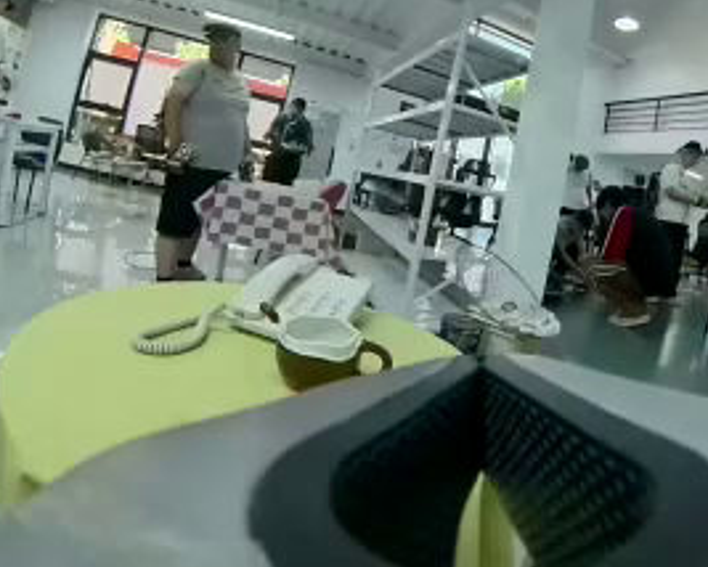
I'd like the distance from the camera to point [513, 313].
1.73 meters
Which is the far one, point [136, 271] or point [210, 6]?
Point [210, 6]
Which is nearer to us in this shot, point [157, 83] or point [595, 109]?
Point [157, 83]
